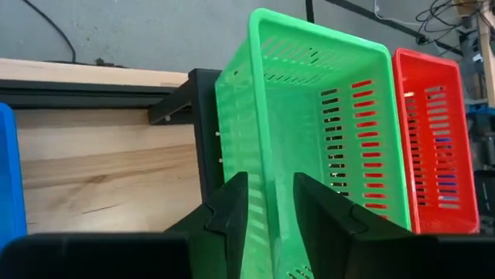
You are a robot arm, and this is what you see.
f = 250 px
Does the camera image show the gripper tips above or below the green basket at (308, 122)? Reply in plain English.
The gripper tips appear below the green basket at (308, 122) in the camera image.
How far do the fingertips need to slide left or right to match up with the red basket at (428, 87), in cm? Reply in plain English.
The left/right gap between the gripper fingers and the red basket at (428, 87) measures 16.4 centimeters to the right.
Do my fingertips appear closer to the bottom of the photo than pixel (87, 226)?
No.
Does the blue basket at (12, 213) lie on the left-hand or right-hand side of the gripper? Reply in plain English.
From the hand's current position, the blue basket at (12, 213) is to the left.
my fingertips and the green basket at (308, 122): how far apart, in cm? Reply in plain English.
Measured at the fingertips, my distance to the green basket at (308, 122) is 10.1 centimeters.
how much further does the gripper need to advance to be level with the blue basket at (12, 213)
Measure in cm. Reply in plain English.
For the fingertips to be even with the blue basket at (12, 213), the arm must advance 3.5 centimeters.
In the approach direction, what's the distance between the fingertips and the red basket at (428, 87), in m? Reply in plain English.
In the gripper's forward direction, the gap from the tips to the red basket at (428, 87) measures 0.149 meters.
